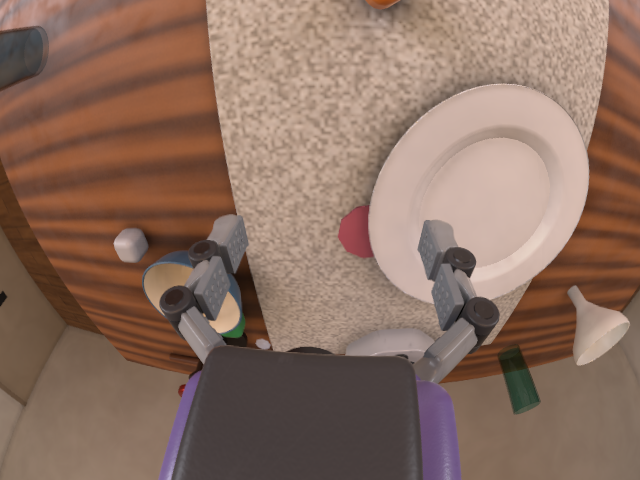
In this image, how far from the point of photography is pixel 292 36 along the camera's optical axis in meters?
0.175

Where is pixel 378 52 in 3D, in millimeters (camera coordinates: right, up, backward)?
(44, 143, -180)

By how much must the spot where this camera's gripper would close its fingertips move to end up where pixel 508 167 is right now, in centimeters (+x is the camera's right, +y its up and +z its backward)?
(17.3, 6.5, -9.2)

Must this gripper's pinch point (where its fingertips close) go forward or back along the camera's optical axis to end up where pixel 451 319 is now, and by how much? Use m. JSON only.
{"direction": "back", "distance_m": 0.040}

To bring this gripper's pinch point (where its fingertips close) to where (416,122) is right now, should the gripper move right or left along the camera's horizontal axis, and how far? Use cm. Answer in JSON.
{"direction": "right", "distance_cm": 6.8}

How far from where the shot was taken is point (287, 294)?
1.132 feet

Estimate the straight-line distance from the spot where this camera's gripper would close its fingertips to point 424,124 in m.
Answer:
0.131

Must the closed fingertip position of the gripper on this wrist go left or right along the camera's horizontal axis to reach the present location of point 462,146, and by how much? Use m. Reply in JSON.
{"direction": "right", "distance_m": 0.116}

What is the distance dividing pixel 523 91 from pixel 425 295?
9.45 inches

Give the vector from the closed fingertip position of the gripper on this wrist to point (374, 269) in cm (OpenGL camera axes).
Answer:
(5.5, -3.7, -18.3)

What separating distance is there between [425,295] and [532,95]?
24.1cm

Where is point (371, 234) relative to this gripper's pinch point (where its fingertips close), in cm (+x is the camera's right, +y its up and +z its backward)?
(4.2, 0.1, -13.2)

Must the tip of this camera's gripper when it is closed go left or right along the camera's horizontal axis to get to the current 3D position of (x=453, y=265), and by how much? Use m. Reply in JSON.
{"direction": "right", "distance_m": 0.044}

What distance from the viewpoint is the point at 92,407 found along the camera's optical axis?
1.508 meters

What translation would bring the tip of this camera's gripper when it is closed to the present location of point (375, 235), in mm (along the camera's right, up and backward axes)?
(46, 0, -133)

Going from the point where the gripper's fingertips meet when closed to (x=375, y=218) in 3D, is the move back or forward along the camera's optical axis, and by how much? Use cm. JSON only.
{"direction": "forward", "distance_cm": 12.1}

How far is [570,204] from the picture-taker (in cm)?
22.5

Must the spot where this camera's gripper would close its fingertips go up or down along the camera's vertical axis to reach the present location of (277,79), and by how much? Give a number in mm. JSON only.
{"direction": "up", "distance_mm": 122}

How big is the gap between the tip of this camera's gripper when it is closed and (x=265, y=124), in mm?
138

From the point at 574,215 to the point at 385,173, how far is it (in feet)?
0.787
